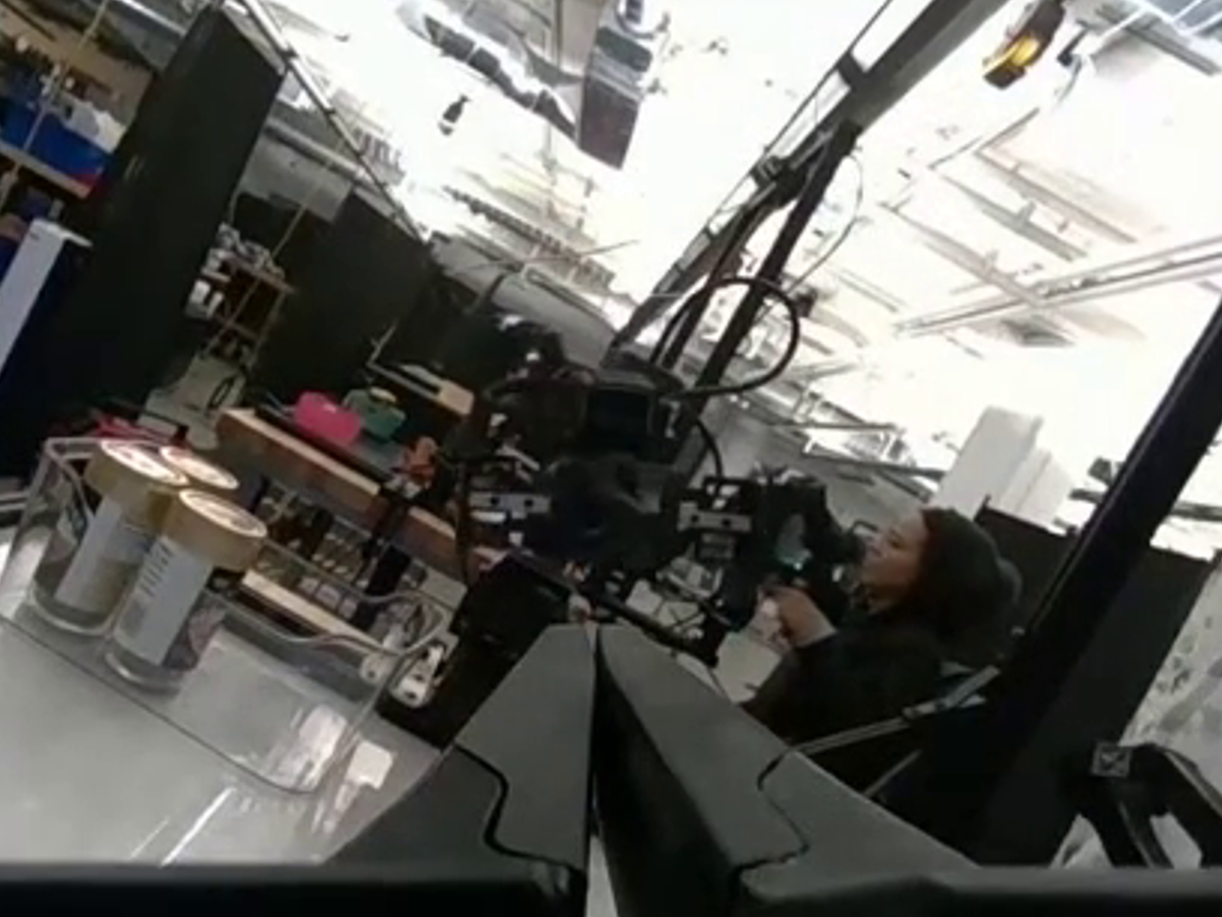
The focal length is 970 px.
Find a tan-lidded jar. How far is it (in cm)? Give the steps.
Position in the image: (199, 558)
Opposite edges: (138, 681), (227, 504)
Size in the image = √((227 - 138)² + (681 - 504)²) = 198 px
Real size ≈ 12.2 cm
Distance = focal length · real size / size in the image = 970 · 12.2 / 198 = 59.8 cm
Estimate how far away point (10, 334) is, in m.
2.807
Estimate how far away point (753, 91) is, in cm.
409.2
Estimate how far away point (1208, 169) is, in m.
3.133
